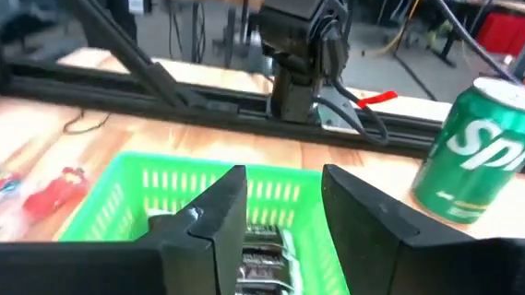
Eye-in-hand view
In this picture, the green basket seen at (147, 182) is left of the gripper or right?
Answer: left
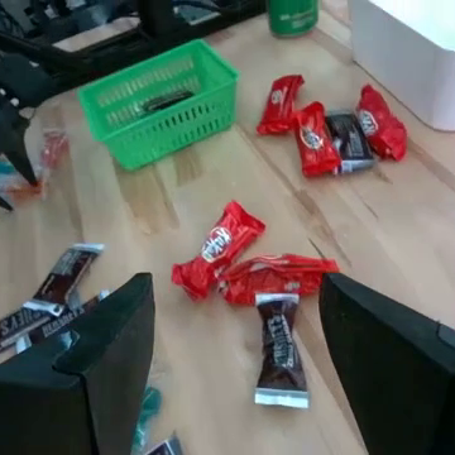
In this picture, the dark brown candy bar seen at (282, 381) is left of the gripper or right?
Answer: right
